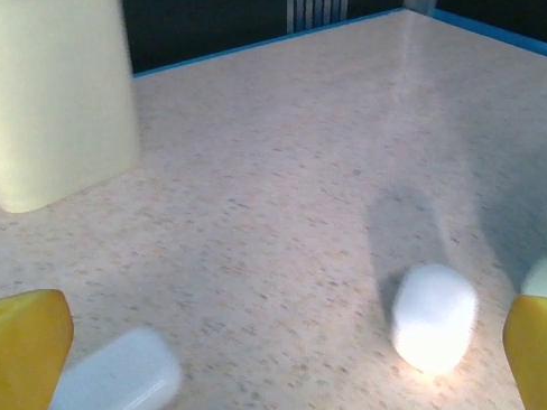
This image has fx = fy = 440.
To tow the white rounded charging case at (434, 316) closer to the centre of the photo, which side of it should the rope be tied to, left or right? left
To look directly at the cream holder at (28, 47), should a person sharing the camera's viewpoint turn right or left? left
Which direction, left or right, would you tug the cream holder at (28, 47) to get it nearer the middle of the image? right
